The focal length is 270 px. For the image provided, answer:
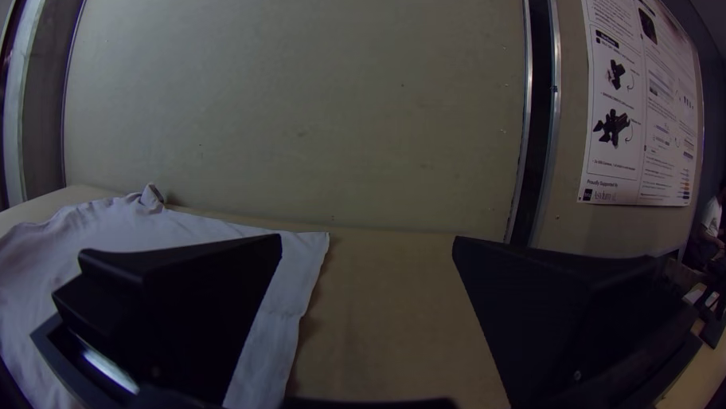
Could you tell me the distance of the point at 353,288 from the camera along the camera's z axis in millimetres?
357

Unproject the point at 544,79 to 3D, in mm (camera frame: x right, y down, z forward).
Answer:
(438, -287, 500)

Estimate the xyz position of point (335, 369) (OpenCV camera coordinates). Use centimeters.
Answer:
(-2.5, 15.3, 21.9)

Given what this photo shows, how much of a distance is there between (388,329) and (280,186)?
0.40 metres

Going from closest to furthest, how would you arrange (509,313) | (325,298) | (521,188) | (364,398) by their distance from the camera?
(509,313) → (364,398) → (325,298) → (521,188)

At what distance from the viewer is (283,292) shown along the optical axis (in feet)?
1.05

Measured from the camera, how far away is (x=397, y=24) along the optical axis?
48.3 cm

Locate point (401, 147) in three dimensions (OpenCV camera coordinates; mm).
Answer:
(80, -116, 552)

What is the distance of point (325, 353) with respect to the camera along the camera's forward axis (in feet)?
0.78

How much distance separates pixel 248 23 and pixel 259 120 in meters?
0.23

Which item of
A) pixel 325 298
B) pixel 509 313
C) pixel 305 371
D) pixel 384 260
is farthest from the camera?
pixel 384 260

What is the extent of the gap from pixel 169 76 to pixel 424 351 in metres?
0.75

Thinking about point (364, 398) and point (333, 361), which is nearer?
point (364, 398)

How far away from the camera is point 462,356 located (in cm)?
23.7

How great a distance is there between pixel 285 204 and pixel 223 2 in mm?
516

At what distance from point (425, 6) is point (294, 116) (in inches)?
14.79

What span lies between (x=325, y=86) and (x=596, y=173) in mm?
750

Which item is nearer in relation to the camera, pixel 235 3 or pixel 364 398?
pixel 364 398

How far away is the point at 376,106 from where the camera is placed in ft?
1.74

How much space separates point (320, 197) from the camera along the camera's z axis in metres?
0.58

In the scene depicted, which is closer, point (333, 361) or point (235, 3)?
point (333, 361)

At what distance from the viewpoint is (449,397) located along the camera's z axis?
7.33 inches

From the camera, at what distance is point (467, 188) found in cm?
57.6
